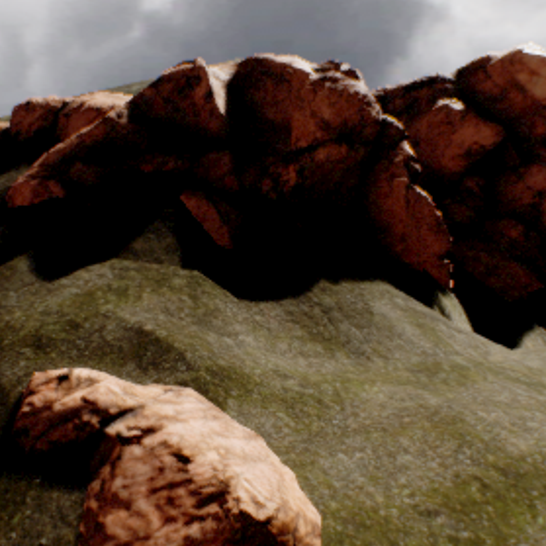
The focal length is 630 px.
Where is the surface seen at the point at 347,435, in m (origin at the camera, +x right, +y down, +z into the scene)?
(1.10, 2.44, 9.33)

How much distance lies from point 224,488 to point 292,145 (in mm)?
10486

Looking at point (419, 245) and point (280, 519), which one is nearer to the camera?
point (280, 519)

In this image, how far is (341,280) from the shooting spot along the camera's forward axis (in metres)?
14.3

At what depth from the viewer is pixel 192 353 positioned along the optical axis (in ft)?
33.4

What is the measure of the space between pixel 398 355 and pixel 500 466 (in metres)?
3.78

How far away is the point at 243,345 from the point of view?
36.4 feet

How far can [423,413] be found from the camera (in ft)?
33.4

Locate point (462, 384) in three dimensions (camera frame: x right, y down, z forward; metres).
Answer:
(3.58, 2.14, 11.97)

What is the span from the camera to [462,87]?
24463 mm

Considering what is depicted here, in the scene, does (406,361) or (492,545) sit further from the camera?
(406,361)

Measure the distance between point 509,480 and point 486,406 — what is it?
2.10 metres

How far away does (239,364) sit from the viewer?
10298mm

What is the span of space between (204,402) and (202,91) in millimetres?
9310

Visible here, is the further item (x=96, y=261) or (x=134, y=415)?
(x=96, y=261)

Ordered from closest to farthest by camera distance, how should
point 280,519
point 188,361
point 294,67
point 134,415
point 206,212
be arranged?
1. point 280,519
2. point 134,415
3. point 188,361
4. point 206,212
5. point 294,67

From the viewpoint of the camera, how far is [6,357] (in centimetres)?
1004

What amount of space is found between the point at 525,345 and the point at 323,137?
8064mm

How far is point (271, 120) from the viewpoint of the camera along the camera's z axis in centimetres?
1639

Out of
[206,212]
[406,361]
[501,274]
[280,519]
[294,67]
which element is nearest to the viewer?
[280,519]

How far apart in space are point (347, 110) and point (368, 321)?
575 cm

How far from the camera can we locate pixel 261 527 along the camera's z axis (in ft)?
21.0

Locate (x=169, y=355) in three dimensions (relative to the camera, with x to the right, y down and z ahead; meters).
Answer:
(-1.72, 1.36, 10.17)
